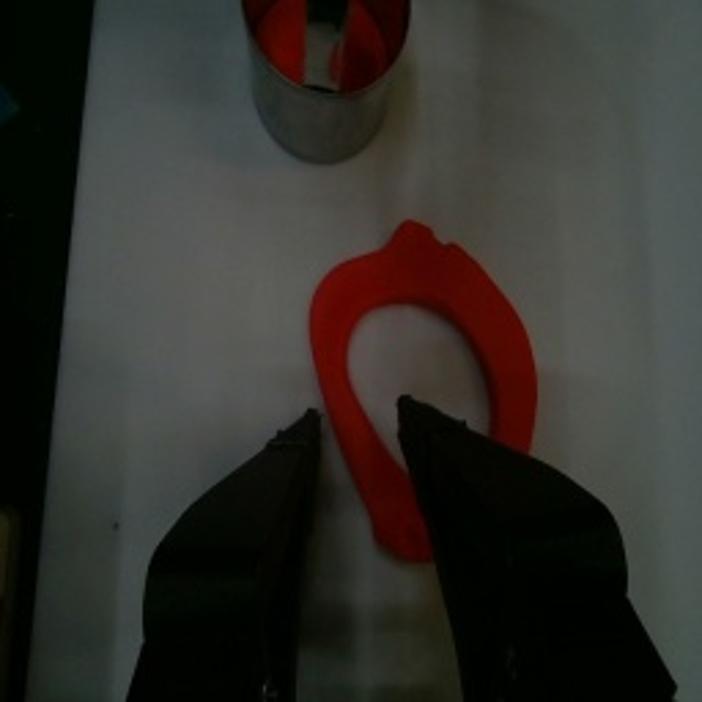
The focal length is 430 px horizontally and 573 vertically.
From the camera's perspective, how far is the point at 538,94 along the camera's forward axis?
0.171m

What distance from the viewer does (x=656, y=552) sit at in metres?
0.150

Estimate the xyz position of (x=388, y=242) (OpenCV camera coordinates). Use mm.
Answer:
(12, -31, 154)

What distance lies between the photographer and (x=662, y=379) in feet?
0.524

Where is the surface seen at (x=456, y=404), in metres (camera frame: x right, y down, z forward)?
(0.036, 0.012, 0.149)

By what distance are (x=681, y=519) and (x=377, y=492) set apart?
0.369 ft

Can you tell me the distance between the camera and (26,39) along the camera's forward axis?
0.494ft

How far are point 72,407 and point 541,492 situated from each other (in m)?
0.138

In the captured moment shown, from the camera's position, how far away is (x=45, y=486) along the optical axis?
132 millimetres

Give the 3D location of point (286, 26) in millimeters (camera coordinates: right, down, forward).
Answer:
(-22, -82, 141)

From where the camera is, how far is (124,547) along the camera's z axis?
132 mm

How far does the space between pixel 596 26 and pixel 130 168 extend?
0.629ft

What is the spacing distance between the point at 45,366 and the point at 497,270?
0.513 ft

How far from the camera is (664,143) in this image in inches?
6.90

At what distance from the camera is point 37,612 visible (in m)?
0.128

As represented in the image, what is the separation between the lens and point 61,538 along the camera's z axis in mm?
131

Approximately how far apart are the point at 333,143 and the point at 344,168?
0.40 inches
